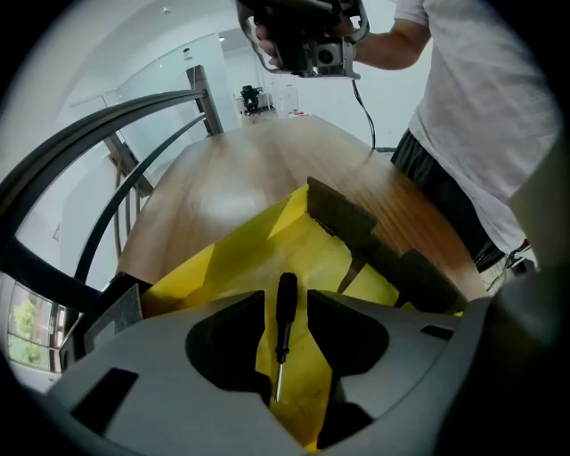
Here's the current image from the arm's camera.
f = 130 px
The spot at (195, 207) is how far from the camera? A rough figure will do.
~19 cm
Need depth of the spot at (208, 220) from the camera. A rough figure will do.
~17 cm
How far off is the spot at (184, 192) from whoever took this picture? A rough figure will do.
~22 cm
